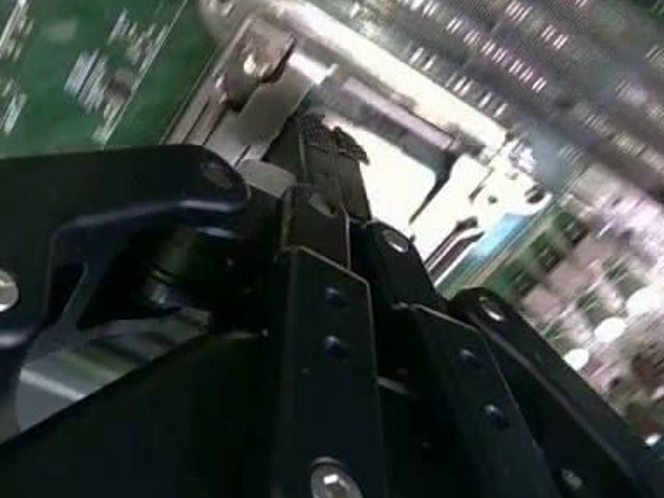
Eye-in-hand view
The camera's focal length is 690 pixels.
Query: Where along the depth axis is the spot seen at (287,45), counting from the camera? Reply in plain English.
Result: 15.0 cm or so.
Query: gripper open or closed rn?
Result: Closed, or very nearly
Query: I'm trying to figure out how much farther back point (455,144) is than point (453,329). Any idea? Reply in plain English.
Result: It's 6.6 cm deeper.
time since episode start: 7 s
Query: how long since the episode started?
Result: 7 s
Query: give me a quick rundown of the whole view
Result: A black robot gripper with visible screws reaches in from the bottom and left over a green circuit board. Near its tips is a bright, shiny metal frame, with rows of slots or connectors at the upper right and small components at the lower right. The image is a bit blurry and has some glare.
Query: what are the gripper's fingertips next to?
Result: The fingertips are right next to a shiny metal frame on a green circuit board.
